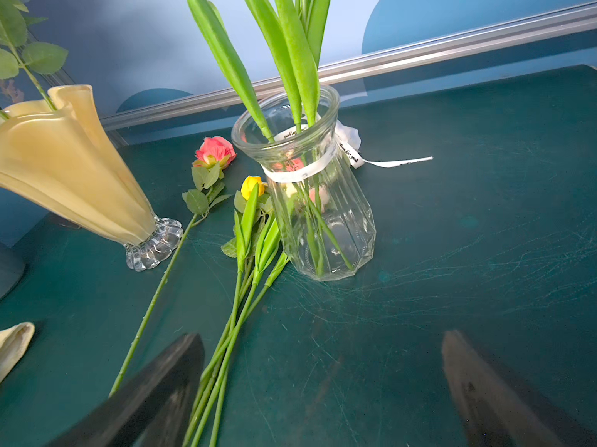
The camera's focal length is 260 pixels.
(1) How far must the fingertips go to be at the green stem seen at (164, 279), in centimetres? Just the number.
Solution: 36.5
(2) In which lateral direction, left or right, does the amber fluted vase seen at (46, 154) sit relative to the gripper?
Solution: left
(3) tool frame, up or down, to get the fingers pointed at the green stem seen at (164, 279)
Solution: down
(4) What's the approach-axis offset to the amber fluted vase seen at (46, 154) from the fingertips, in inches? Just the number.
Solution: 7.9
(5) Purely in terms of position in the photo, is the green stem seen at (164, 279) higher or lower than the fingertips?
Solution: higher
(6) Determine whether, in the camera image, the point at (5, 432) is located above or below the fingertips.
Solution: below
